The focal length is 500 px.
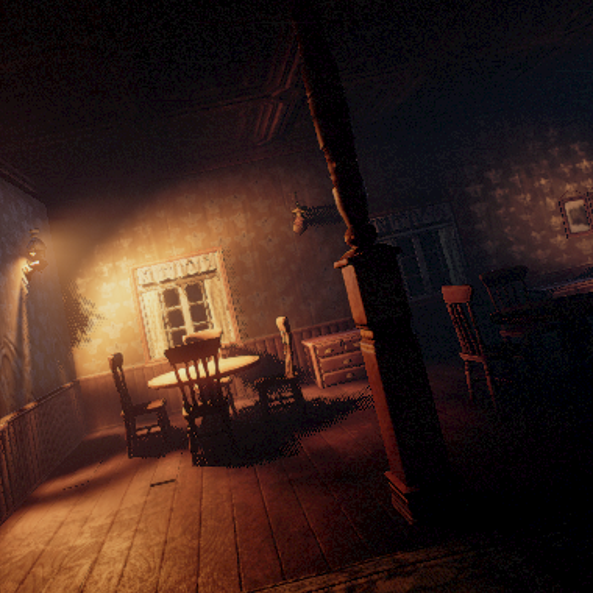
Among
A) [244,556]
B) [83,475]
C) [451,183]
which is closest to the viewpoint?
[244,556]

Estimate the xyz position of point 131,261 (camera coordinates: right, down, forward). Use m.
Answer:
(-2.71, -0.58, 7.87)

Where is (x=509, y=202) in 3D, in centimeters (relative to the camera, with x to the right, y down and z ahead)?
(354, -165, 899)

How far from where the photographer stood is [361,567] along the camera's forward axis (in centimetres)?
287

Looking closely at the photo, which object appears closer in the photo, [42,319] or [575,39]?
[42,319]

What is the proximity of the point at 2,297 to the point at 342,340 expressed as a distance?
15.6 ft

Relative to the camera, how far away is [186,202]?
8.04 m

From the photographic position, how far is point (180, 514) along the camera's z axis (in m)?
4.00

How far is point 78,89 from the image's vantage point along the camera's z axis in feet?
15.1

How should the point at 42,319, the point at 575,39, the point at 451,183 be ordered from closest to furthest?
the point at 42,319 < the point at 575,39 < the point at 451,183

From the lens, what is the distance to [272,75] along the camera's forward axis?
5.54 meters

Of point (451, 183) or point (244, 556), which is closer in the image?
point (244, 556)

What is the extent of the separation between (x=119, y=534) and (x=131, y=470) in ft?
5.26

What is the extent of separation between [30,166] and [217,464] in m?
4.64

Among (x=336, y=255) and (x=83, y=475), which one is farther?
(x=336, y=255)

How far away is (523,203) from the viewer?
904cm

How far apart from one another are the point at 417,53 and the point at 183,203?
13.5 ft

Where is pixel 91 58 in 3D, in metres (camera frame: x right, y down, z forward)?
(-1.85, -2.15, 4.12)

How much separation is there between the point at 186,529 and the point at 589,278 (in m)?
7.53

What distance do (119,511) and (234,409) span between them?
2.62 meters

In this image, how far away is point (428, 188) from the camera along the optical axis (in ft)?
28.7

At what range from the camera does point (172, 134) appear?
21.5ft

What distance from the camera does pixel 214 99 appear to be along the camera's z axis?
575 cm
